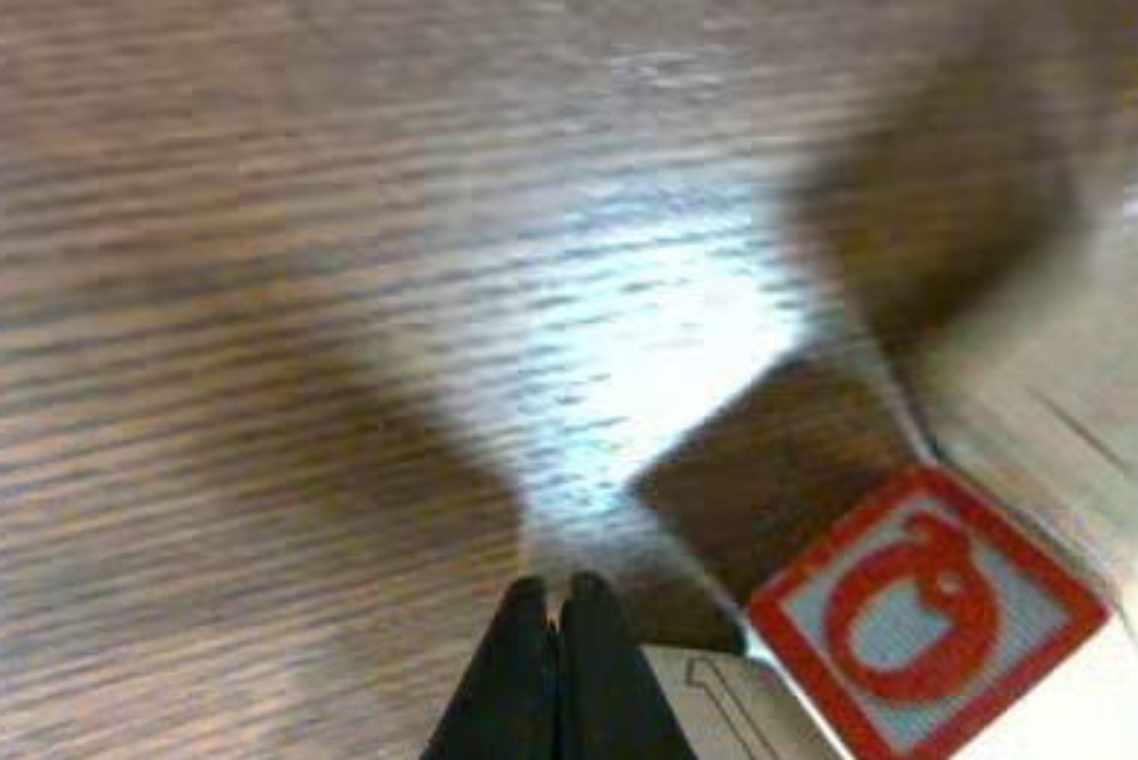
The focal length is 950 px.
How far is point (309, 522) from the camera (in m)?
0.088
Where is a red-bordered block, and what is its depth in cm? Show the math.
Pixel: (924, 612)
Edge pixels: (819, 705), (1020, 533)
Apparent size = sqrt((1020 - 819)^2 + (705 - 533)^2) = 265 px
True size ≈ 2.9 cm
Depth = focal length * true size / apparent size = 950 * 2.9 / 265 = 10.4 cm
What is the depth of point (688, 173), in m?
0.088
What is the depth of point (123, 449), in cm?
7.9
